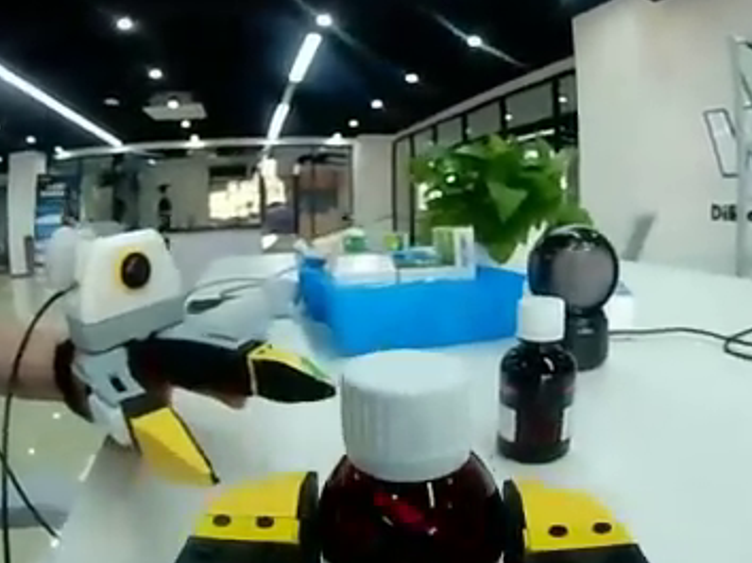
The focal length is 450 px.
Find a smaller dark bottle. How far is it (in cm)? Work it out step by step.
Position in the image: (538, 379)
Endpoints: (499, 378), (574, 380)
Size in pixels = √((574 - 499)² + (380 - 378)²) = 75 px
Real size ≈ 4.5 cm
Distance = focal length × real size / size in pixels = 450 × 4.5 / 75 = 27.0 cm
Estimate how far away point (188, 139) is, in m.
5.610
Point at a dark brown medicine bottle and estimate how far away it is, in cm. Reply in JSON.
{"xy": [411, 506], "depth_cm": 8.6}
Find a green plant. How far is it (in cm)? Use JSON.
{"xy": [496, 185], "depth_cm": 75.9}
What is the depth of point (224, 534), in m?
0.070
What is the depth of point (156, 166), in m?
5.319
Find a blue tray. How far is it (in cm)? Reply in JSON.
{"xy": [438, 313], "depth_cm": 49.9}
